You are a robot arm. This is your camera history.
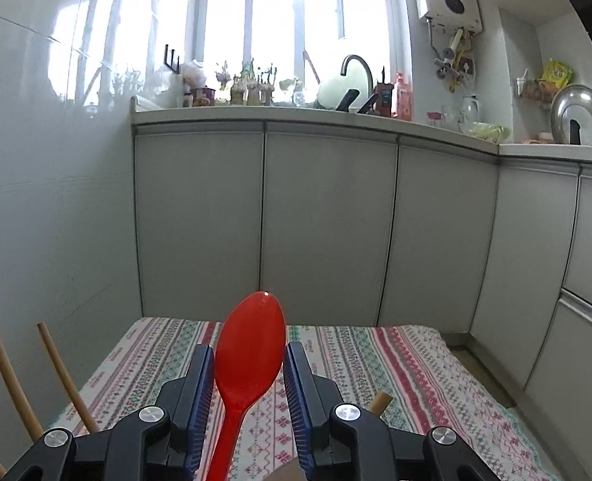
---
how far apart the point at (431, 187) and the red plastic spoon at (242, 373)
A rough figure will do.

1.00 metres

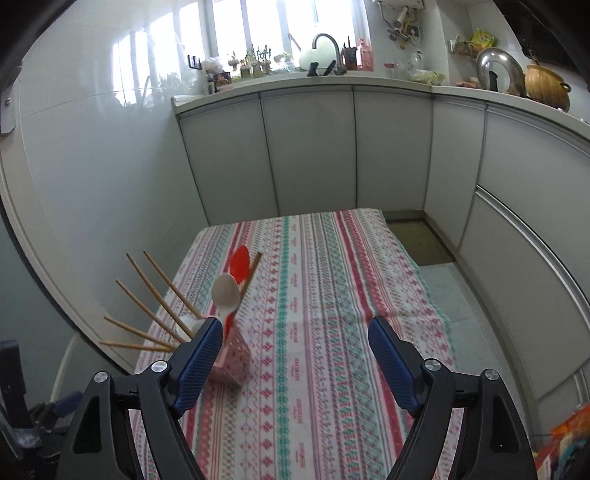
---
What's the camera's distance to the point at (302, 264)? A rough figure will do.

0.54 metres

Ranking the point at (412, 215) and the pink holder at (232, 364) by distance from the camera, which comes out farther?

The point at (412, 215)

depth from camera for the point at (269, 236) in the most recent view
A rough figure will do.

0.64 metres

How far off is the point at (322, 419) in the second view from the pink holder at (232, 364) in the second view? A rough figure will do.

0.15 metres

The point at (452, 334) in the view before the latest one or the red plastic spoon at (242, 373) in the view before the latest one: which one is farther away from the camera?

The point at (452, 334) in the view before the latest one

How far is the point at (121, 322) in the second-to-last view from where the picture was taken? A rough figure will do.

0.84 metres

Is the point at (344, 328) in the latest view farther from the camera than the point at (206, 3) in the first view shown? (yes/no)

No

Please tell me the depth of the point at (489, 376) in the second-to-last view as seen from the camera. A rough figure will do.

0.94 metres

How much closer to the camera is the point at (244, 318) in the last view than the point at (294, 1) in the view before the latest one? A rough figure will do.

0.99 metres

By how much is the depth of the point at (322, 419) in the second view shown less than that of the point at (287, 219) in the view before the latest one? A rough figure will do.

0.69 metres

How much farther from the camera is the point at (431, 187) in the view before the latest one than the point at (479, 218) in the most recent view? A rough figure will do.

0.32 metres

